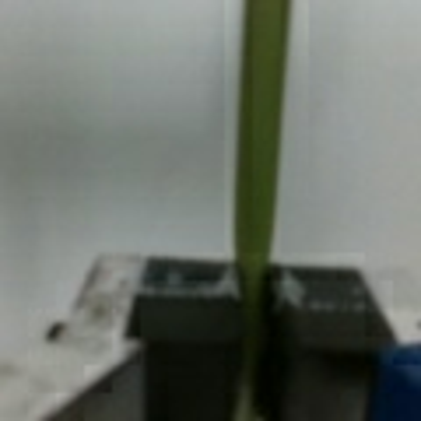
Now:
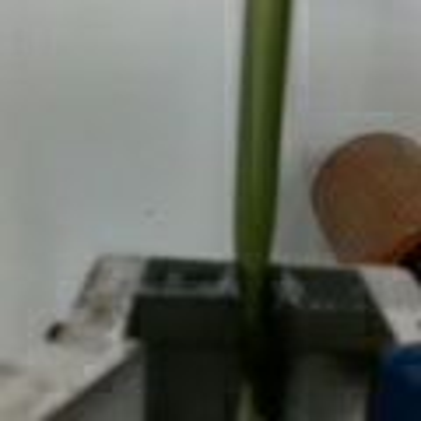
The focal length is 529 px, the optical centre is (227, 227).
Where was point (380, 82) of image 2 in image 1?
out of view
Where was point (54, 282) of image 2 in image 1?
out of view
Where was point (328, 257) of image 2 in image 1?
out of view
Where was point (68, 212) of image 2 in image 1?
out of view
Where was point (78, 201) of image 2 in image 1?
out of view
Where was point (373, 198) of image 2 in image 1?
out of view
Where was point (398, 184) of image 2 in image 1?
out of view
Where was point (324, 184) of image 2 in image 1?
out of view
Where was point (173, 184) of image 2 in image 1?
out of view
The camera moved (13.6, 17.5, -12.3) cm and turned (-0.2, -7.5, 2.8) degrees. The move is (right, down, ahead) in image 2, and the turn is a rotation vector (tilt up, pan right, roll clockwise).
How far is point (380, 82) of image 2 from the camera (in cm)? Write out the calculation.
Match in image 1: out of view, so can't triangulate
Estimated depth ≈ 36.1 cm
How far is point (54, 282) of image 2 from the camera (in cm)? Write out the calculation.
Match in image 1: out of view, so can't triangulate
Estimated depth ≈ 41.7 cm
